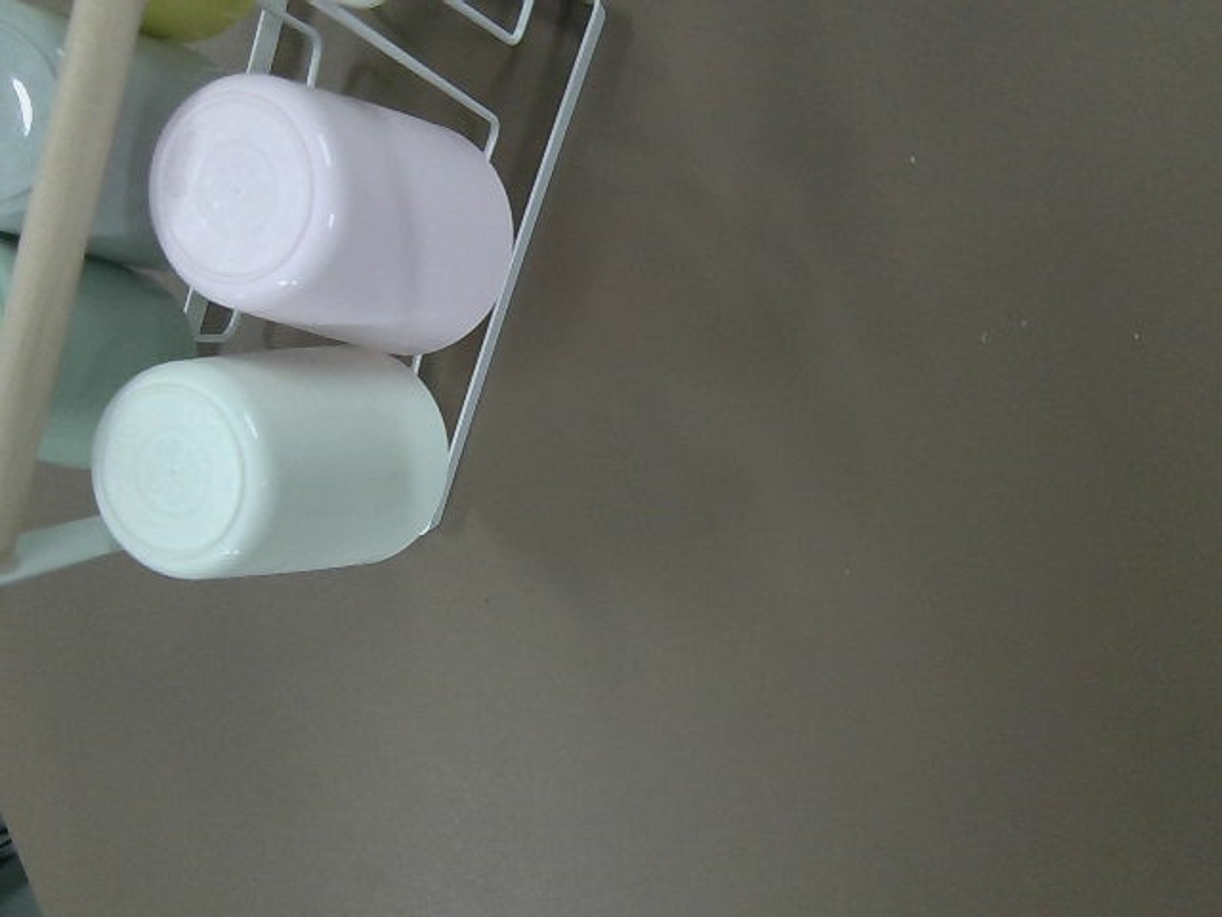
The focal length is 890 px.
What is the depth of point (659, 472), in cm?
37.1
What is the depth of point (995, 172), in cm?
33.5
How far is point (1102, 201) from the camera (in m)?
0.33
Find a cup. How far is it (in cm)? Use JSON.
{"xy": [329, 214], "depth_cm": 20.9}
